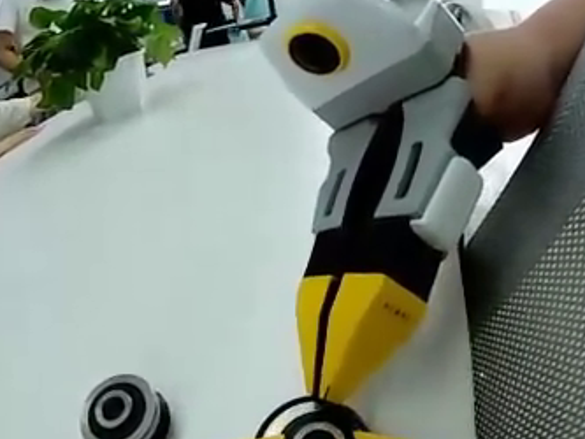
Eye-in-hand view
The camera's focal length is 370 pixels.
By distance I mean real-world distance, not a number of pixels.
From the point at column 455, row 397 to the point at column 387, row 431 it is 0.035 m.
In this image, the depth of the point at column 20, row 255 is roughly 0.310 m.
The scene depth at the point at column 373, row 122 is 0.170 m.
